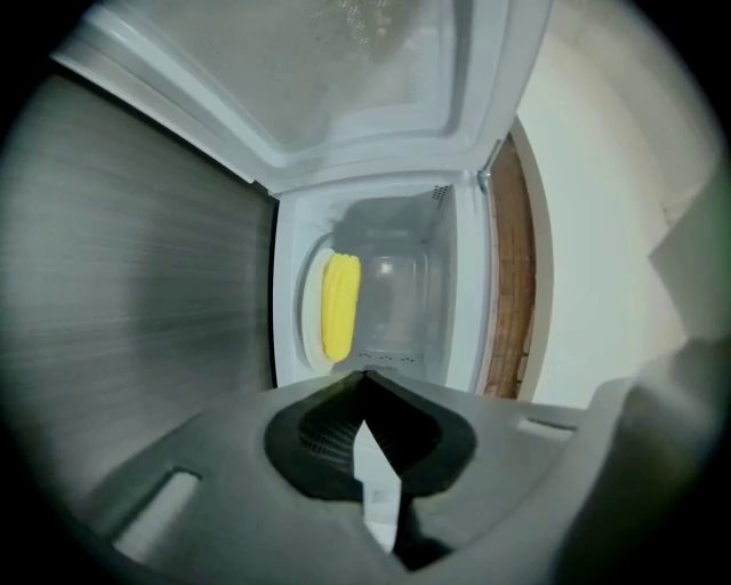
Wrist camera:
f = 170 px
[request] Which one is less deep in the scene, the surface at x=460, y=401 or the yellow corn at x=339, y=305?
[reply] The surface at x=460, y=401, by the look of it.
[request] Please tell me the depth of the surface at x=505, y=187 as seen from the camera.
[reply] Depth: 52.4 centimetres.
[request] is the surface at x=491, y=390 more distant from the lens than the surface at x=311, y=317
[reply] yes
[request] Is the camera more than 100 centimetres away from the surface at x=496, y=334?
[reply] no
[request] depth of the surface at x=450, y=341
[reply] Estimated at 15.7 centimetres.
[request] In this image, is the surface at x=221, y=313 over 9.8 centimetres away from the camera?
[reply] yes
